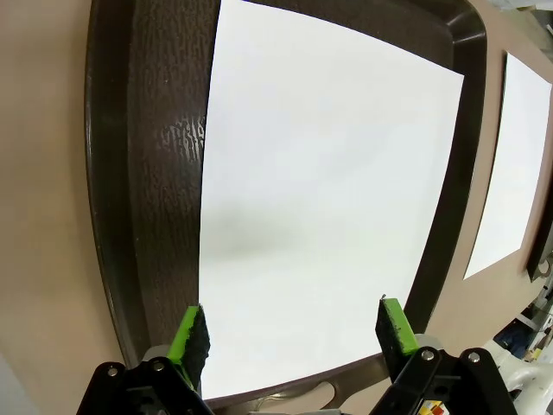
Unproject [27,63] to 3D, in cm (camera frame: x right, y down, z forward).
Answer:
(-12.9, -7.6, 11.2)

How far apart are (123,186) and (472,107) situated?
27.7cm

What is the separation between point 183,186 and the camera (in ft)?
0.551

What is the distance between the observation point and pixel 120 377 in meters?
0.082

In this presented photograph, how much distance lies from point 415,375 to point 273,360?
0.614 ft

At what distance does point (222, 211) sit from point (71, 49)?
0.126 metres

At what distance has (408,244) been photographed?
269 mm

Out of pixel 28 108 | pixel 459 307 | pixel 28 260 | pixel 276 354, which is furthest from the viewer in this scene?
pixel 459 307

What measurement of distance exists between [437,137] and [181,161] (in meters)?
0.209

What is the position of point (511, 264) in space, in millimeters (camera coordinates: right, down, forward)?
(436, 99, 452)

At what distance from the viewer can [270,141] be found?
7.02 inches

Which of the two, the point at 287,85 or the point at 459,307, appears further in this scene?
the point at 459,307

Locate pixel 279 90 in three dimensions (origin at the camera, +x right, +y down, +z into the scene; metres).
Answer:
(0.003, -0.068, 0.170)

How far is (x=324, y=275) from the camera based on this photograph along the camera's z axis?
0.234m

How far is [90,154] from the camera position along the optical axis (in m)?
0.131

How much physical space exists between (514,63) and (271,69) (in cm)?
33.5

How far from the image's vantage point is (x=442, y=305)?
0.360 m

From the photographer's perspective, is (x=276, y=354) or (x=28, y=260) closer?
(x=28, y=260)

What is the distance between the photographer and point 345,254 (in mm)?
236

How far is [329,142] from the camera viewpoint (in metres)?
0.196

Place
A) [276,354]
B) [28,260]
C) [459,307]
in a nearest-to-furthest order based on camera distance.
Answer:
1. [28,260]
2. [276,354]
3. [459,307]

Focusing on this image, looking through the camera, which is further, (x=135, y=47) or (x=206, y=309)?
(x=206, y=309)

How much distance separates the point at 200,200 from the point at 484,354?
157mm
